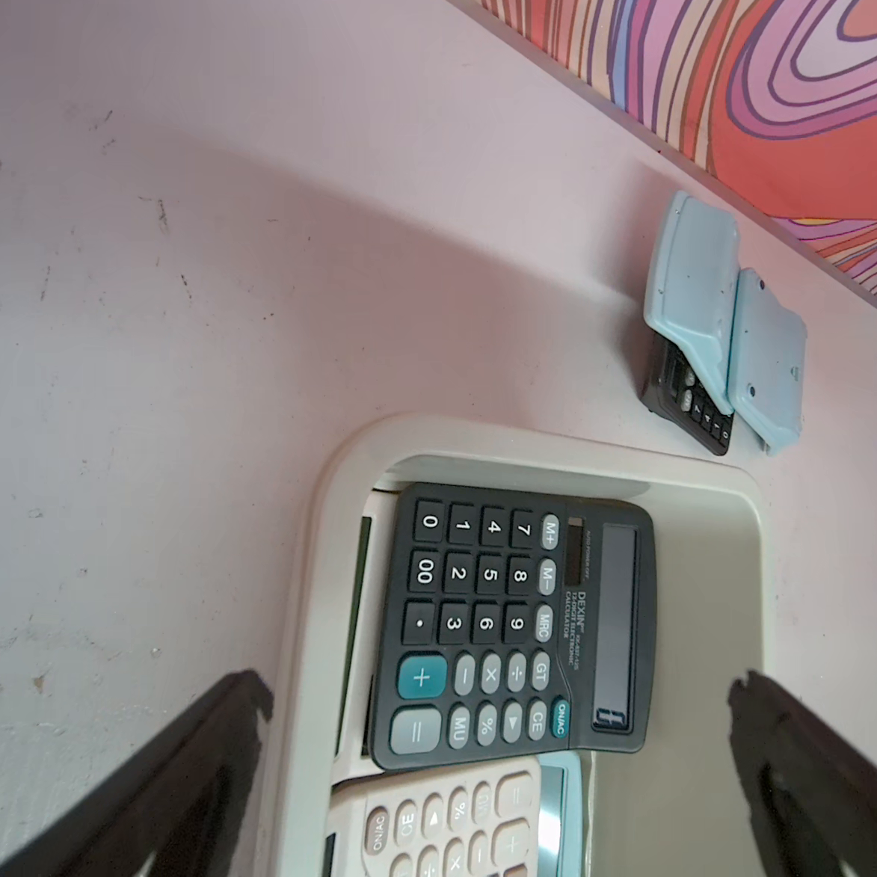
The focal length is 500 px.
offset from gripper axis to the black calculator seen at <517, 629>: Right 1.2cm, down 11.1cm.
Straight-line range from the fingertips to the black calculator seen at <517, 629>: 16.1cm.
